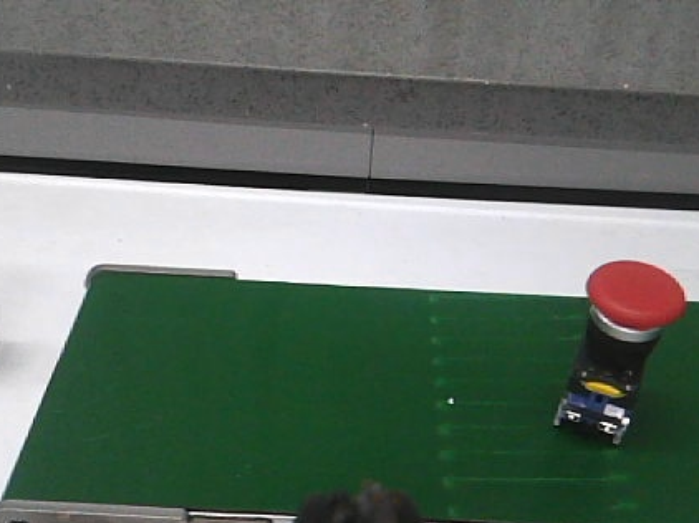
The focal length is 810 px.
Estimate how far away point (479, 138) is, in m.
0.587
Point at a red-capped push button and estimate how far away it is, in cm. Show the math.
Location: (640, 297)
Edge pixels: (588, 295), (684, 295)
Size in pixels = 684 - 588 = 96 px
Physical size ~ 3.8 cm
Depth = focal length * physical size / size in pixels = 810 * 3.8 / 96 = 32.1 cm
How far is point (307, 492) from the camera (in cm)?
33.6
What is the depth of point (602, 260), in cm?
57.5
